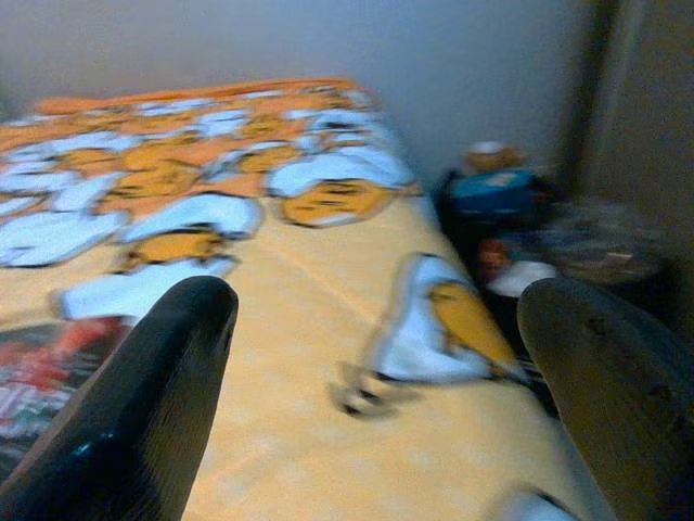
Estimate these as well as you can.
[request] Is the spot at pixel (x=148, y=270) further back in the scene than the spot at pixel (x=566, y=221)? True or false?
[reply] false
[request] Distance, the spot at pixel (x=410, y=256) to the spot at pixel (x=497, y=403)?
[reply] 164 millimeters
[request] Could you tell me how far apart the spot at pixel (x=114, y=174) and the bedside clutter at pixel (x=541, y=233) really are?
[reply] 842 millimeters
[request] Tell me which of the spot at pixel (x=175, y=276) and the bedside clutter at pixel (x=541, y=233) is more distant from the lens.
[reply] the bedside clutter at pixel (x=541, y=233)
[request] how much farther is the spot at pixel (x=114, y=174) compared to the spot at pixel (x=497, y=403)
[reply] 399 millimeters
